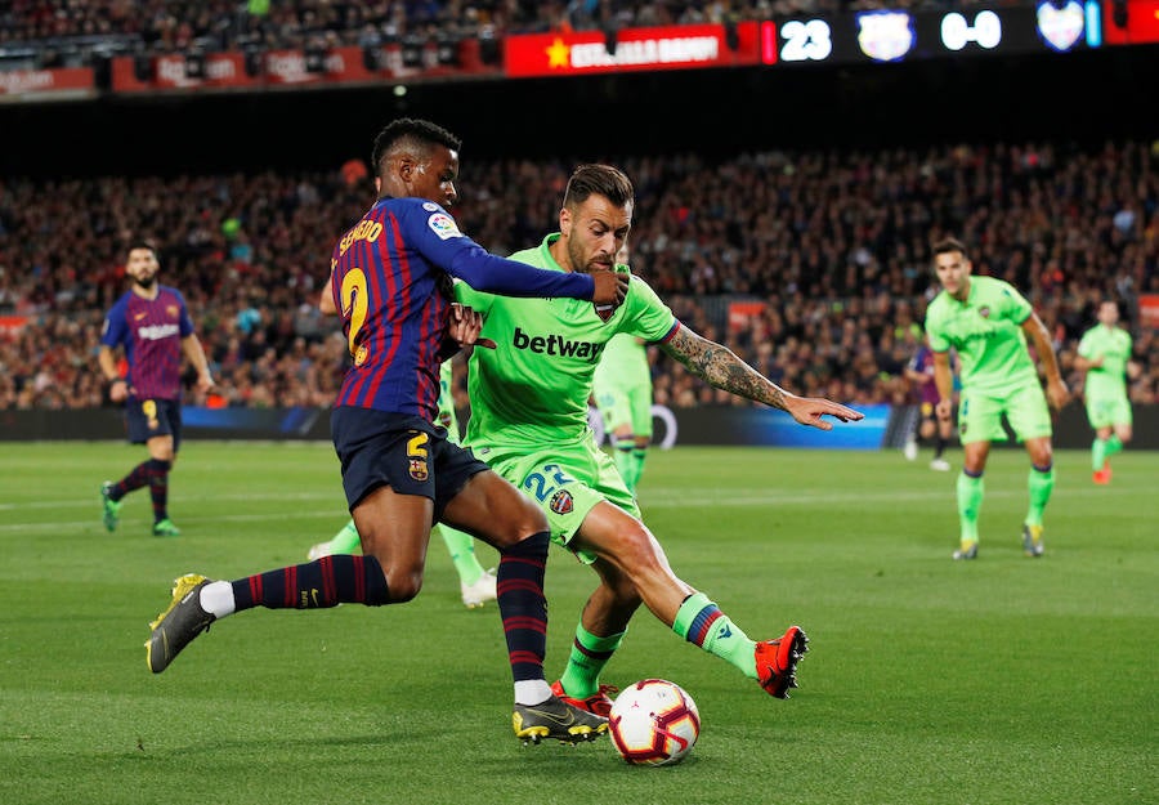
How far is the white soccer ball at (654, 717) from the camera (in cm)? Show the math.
Opposite edges: (608, 719), (700, 719)
Actual span: about 28.9 cm
Span in pixels = 700 - 608 = 92 px
Focal length: about 1650 px
Distance from the camera = focal length * actual span / span in pixels = 1650 * 28.9 / 92 = 518.3 cm
